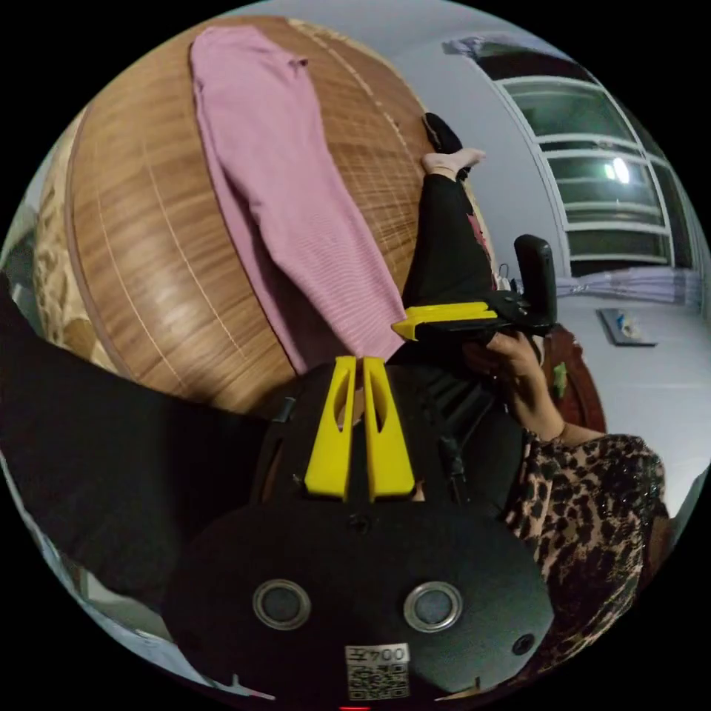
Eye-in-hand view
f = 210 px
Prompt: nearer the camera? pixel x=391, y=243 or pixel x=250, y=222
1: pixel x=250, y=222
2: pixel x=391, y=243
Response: 1

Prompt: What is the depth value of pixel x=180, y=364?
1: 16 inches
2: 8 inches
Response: 2

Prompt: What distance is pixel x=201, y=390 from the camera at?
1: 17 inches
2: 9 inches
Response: 2

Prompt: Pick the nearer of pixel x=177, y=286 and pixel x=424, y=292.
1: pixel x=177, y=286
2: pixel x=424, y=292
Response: 1

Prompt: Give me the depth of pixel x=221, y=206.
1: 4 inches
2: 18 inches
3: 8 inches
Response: 3

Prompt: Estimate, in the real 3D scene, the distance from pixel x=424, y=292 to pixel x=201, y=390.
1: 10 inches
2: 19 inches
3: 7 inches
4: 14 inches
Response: 2

